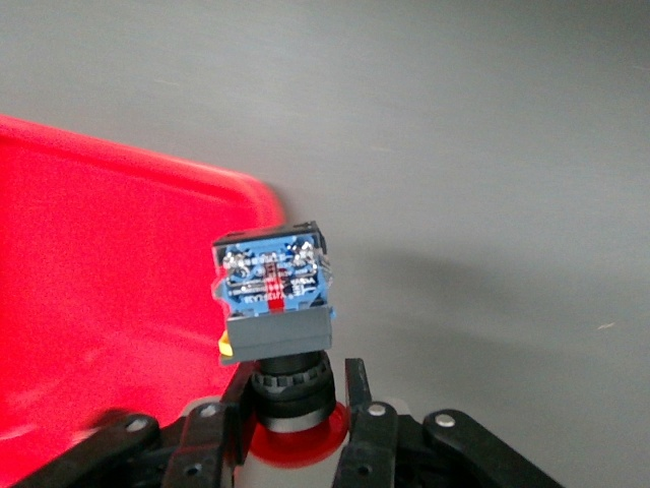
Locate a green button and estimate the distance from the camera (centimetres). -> Can't see any green button
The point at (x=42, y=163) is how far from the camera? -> 31.5 centimetres
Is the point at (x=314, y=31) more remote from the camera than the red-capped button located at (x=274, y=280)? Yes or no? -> Yes
